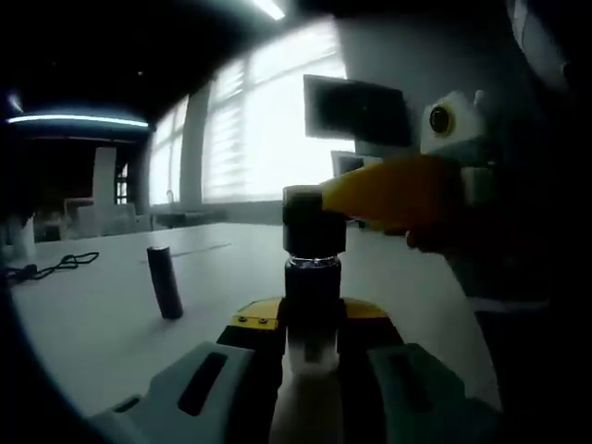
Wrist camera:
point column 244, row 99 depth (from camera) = 173 cm
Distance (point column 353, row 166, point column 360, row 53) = 104 cm
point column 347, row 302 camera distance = 10 cm
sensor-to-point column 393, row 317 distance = 17 cm
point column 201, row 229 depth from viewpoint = 95 cm
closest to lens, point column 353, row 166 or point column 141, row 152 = point column 353, row 166
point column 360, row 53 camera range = 111 cm
